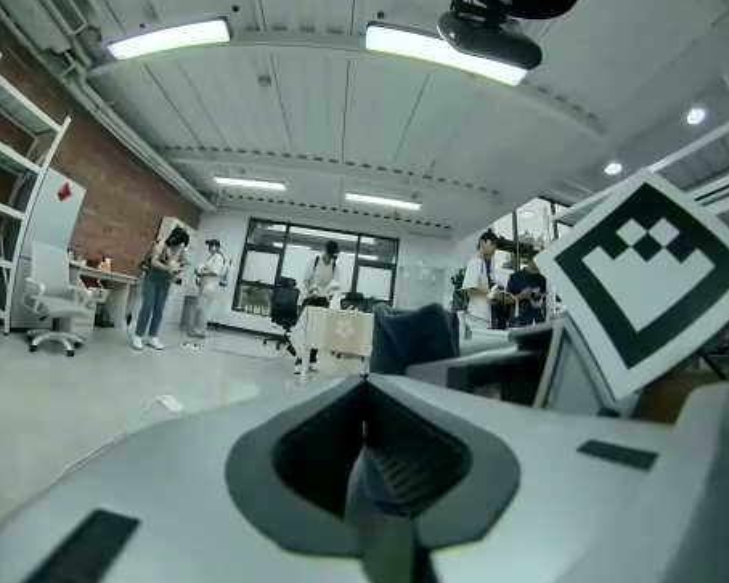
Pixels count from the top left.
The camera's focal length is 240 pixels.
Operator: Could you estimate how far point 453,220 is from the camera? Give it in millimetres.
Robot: 4857 millimetres
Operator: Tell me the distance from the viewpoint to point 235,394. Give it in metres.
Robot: 1.819 metres
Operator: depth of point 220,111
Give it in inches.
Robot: 86.2 inches
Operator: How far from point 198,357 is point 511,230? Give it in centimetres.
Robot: 727.5 centimetres
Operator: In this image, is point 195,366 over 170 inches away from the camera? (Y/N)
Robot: N
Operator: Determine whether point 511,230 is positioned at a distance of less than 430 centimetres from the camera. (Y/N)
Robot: N
